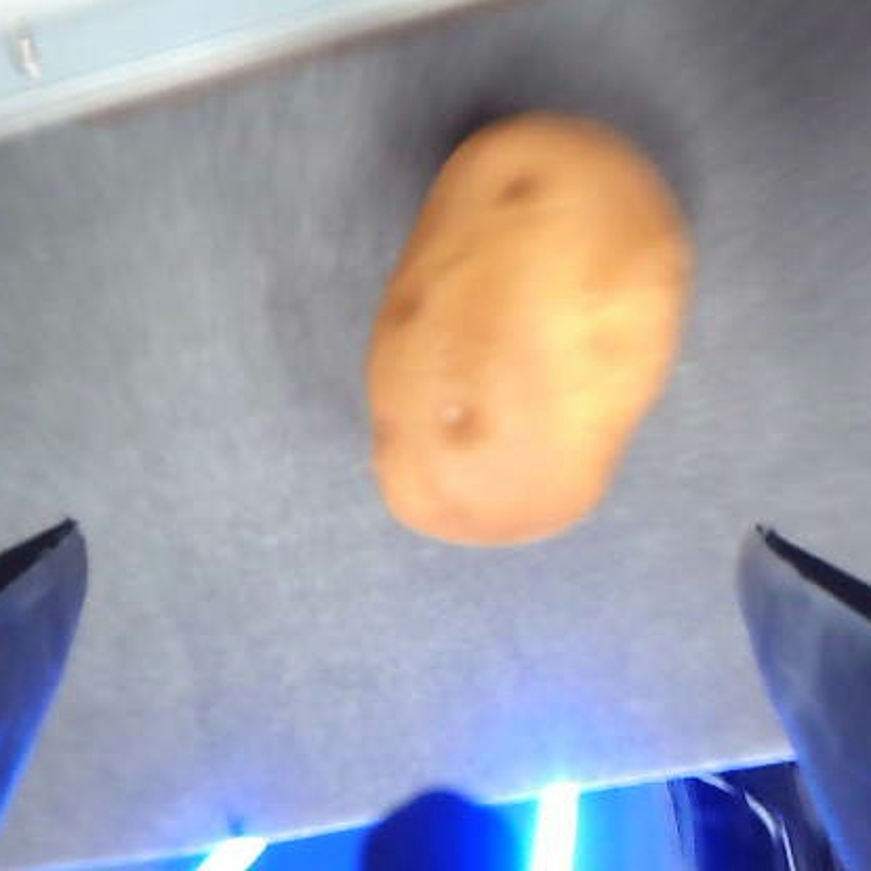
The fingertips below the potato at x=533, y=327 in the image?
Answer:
Yep.
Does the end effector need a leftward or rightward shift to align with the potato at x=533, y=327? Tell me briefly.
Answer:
The potato at x=533, y=327 is positioned to the gripper's right.
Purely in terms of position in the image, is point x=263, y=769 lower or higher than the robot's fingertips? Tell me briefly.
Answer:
Point x=263, y=769 is lower in the image.
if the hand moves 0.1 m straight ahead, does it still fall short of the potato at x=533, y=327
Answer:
Nope
